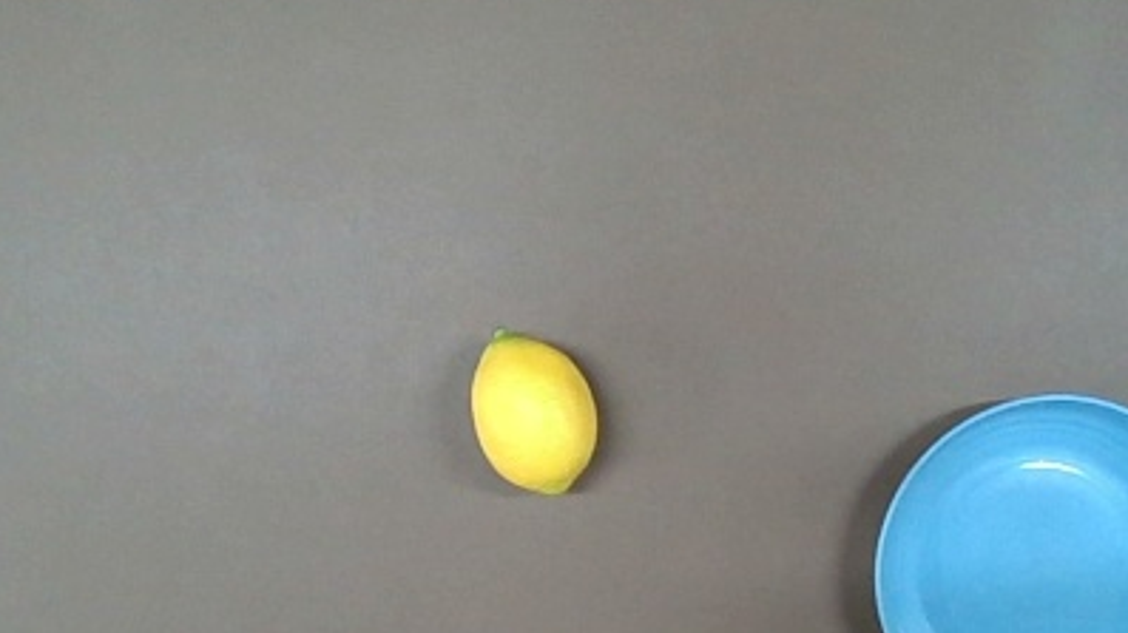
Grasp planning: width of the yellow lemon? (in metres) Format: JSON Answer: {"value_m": 0.064}
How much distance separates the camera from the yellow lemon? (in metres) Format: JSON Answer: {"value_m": 0.570}
